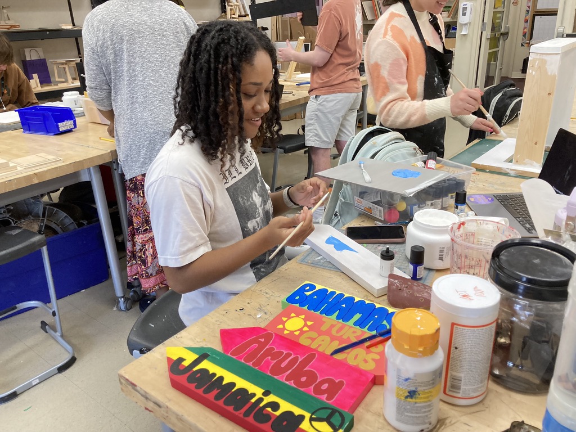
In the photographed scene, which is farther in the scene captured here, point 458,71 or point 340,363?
point 458,71

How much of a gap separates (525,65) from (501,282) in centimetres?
629

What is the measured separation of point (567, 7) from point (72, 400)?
3.57 meters

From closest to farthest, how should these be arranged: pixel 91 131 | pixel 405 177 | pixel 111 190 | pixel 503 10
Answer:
pixel 405 177 → pixel 91 131 → pixel 111 190 → pixel 503 10

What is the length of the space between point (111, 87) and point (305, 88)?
1.74 m

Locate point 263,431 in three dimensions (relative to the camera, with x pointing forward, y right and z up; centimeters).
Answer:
(57, -3, -28)

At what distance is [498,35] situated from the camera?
534 cm

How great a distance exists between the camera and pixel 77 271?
89.7 inches

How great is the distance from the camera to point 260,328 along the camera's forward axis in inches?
30.2

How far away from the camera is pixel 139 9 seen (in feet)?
5.71

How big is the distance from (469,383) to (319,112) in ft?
7.93

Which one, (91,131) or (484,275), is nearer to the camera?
(484,275)

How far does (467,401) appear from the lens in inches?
23.8

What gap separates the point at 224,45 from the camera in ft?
3.15

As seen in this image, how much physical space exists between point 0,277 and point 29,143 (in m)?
0.63

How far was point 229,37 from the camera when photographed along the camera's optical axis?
973 millimetres

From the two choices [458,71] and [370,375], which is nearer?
[370,375]

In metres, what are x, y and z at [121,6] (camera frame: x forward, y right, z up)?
(1.72, -0.64, 0.81)

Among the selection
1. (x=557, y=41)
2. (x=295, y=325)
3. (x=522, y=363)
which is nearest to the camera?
(x=522, y=363)

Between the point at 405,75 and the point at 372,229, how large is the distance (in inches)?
27.3

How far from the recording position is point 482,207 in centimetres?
124

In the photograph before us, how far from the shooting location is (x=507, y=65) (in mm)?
6285

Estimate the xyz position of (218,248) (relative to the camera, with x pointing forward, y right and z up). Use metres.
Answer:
(1.04, -0.16, -0.08)
